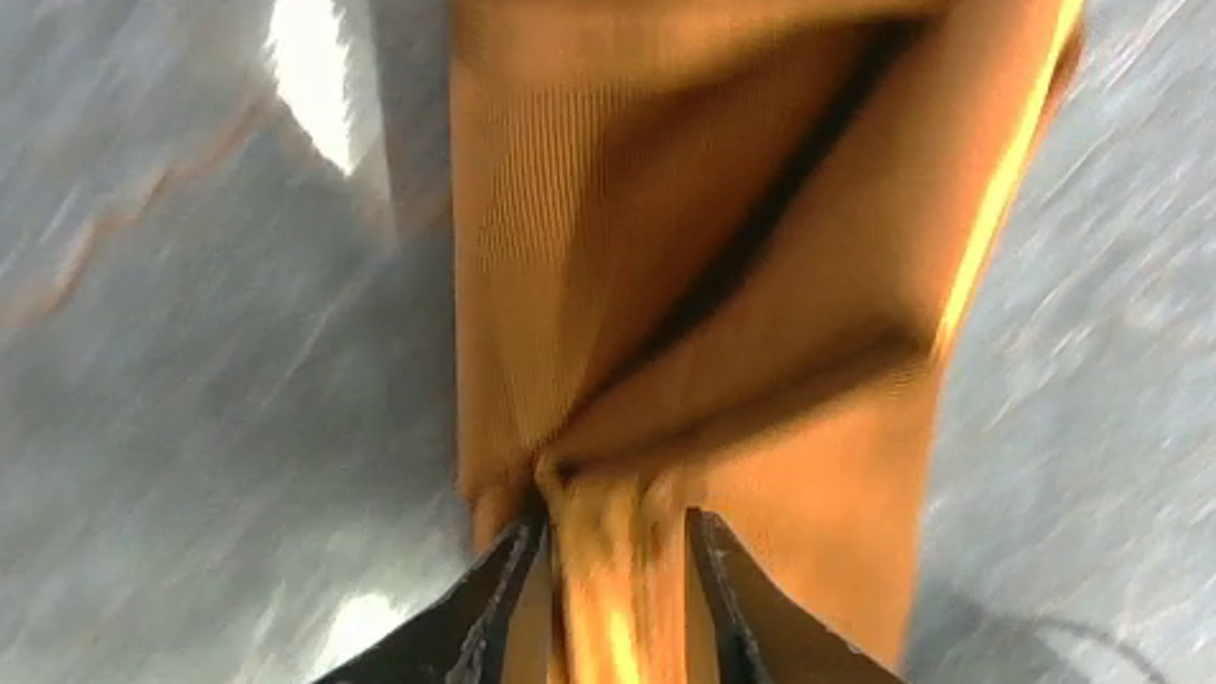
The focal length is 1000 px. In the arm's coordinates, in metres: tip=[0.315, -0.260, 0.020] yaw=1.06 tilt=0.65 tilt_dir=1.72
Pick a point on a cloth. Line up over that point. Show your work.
Cloth: at (754, 90)
Going straight down, the gripper lands at: (594, 518)
Offset right in the picture: about 0.028 m
Offset up in the picture: about 0.060 m
Picture right, in the arm's axes = (cos(yaw), sin(yaw)) = (cos(1.06), sin(1.06)) = (0.489, 0.872)
Picture up, in the arm's axes = (-sin(yaw), cos(yaw)) = (-0.872, 0.489)
Move = offset right * picture right + offset up * picture up = 0.028 * (0.489, 0.872) + 0.060 * (-0.872, 0.489) = (-0.039, 0.054) m
Target = tip + move = (0.315, -0.260) + (-0.039, 0.054) = (0.276, -0.206) m
Distance to move = sqrt((-0.039)^2 + 0.054^2) = 0.067 m
Lined up to begin with (within 0.02 m)? 0.067 >= 0.02, so no
